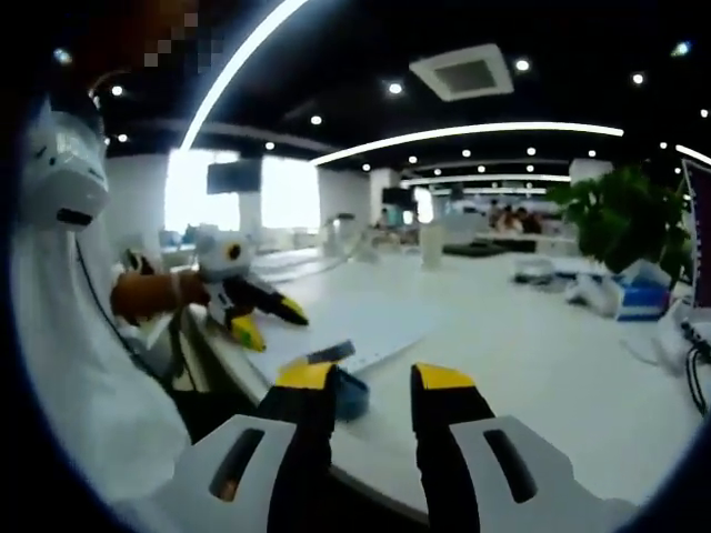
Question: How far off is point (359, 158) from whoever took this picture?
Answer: 5.75 m

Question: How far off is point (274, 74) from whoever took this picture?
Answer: 2.21 m

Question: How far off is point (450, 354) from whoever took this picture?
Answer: 0.24 m

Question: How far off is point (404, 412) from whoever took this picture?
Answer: 0.15 m

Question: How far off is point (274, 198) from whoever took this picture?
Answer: 4.95 m

